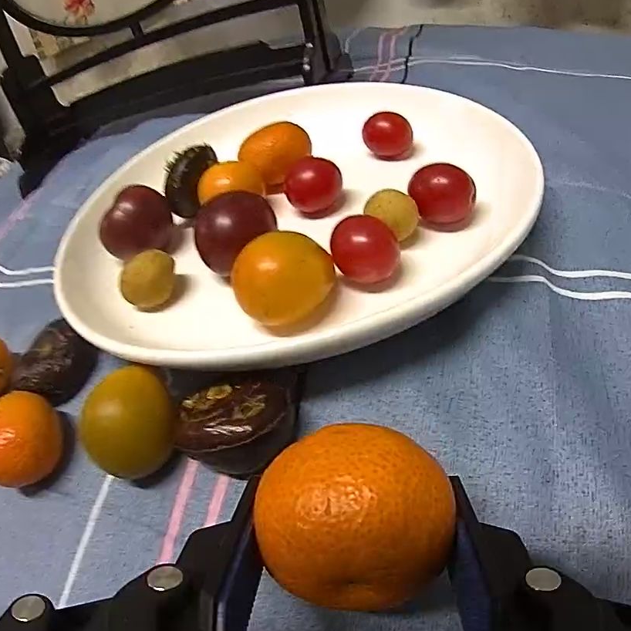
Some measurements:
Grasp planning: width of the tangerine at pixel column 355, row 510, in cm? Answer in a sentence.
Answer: The width of the tangerine at pixel column 355, row 510 is 4.4 cm.
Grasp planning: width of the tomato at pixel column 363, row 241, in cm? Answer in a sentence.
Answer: The width of the tomato at pixel column 363, row 241 is 2.7 cm.
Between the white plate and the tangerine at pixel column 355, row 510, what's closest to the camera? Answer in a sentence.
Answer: In this photo, of the white plate and the tangerine at pixel column 355, row 510, the one closer to the camera is the tangerine.
